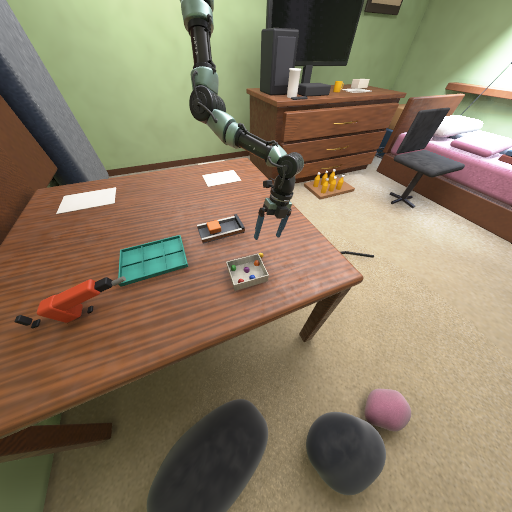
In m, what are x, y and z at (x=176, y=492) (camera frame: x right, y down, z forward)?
(-0.303, 0.900, 0.702)

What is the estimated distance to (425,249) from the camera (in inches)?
75.30

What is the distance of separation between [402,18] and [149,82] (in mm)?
4012

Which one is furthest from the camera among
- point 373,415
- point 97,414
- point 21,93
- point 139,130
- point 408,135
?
point 139,130

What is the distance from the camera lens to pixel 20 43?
125.2 centimetres

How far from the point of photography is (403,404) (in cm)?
94.2

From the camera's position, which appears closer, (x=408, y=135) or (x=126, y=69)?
(x=408, y=135)

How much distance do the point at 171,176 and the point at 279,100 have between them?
4.936ft

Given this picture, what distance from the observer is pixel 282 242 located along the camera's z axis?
82.8 cm

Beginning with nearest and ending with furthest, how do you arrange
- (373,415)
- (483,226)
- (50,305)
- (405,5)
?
(50,305) < (373,415) < (483,226) < (405,5)

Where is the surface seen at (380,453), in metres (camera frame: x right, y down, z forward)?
(0.553, 0.878, 0.819)

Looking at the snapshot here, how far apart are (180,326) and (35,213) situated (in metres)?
1.043

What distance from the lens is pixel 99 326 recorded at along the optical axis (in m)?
0.570

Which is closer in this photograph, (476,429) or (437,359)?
(476,429)

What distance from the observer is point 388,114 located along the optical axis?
245.6cm

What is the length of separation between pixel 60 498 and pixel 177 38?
12.691 ft

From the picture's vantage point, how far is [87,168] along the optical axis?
5.436ft

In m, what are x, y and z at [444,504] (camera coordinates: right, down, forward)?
(0.860, 1.134, 0.841)

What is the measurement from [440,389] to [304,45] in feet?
10.693

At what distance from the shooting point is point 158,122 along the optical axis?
2607mm

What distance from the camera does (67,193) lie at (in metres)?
1.057

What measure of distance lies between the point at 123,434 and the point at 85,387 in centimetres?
82.8

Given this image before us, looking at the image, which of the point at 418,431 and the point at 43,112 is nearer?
the point at 418,431
